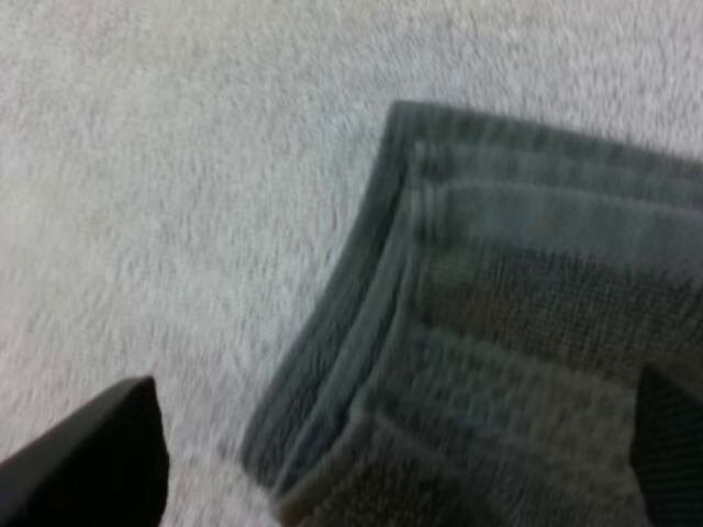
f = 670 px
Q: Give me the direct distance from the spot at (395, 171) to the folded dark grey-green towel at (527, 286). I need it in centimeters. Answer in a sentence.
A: Measured point to point, the spot at (395, 171) and the folded dark grey-green towel at (527, 286) are 5.5 centimeters apart.
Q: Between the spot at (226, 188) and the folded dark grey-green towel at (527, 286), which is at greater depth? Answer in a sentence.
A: As for the spot at (226, 188) and the folded dark grey-green towel at (527, 286), the farther away is the spot at (226, 188).
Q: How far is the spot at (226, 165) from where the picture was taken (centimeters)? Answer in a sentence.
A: The spot at (226, 165) is at a depth of 23.9 centimeters.
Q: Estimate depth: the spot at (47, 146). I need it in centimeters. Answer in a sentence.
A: The spot at (47, 146) appears at a camera distance of 28.3 centimeters.
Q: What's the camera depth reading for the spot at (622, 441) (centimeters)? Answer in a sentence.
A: From the lens, the spot at (622, 441) is about 17.0 centimeters away.
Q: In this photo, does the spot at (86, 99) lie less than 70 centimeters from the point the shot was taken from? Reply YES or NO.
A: YES
